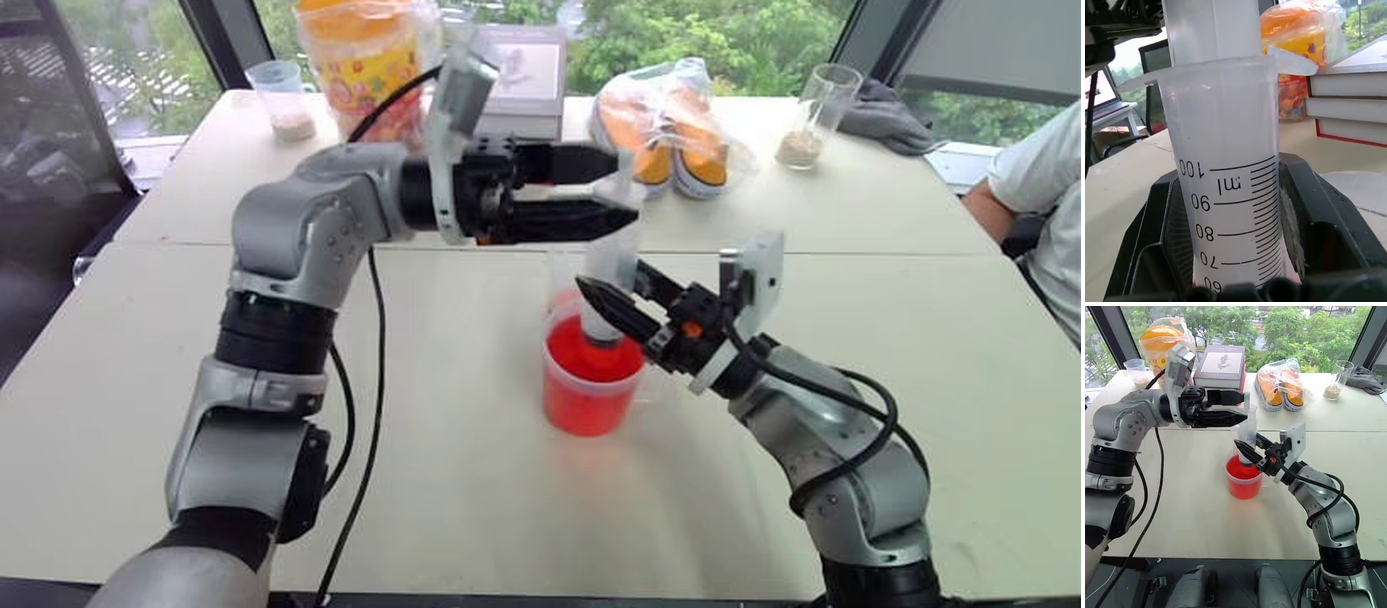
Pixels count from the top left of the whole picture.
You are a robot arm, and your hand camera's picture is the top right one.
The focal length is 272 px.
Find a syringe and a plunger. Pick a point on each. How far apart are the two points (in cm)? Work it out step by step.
Syringe: at (1229, 190), depth ≈ 7.5 cm
Plunger: at (1211, 26), depth ≈ 6.9 cm
Offset in the image plane ≈ 4.3 cm
Depth offset = 7.5 - 6.9 = 0.6 cm
Distance = sqrt(offset in the image plane^2 + depth offset^2) = sqrt(4.3^2 + 0.6^2) = 4.3 cm
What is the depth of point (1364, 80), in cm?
31.8
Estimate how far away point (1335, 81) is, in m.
0.345
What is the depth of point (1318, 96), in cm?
37.1
